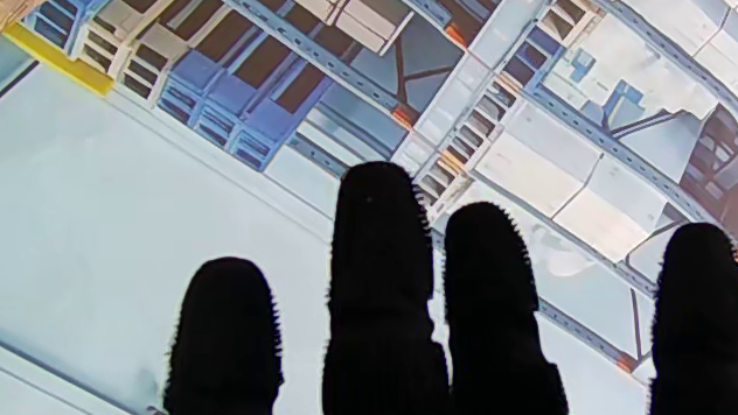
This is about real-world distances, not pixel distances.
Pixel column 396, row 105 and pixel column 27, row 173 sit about 249 millimetres from each other.
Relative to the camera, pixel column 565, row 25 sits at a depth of 598 millimetres.
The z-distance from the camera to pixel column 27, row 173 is 450 millimetres.
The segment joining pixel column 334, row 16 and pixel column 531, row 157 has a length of 200 millimetres.
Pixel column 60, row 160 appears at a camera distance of 457 millimetres.
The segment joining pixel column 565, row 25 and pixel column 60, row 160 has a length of 431 millimetres.
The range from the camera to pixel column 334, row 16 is 531 millimetres.
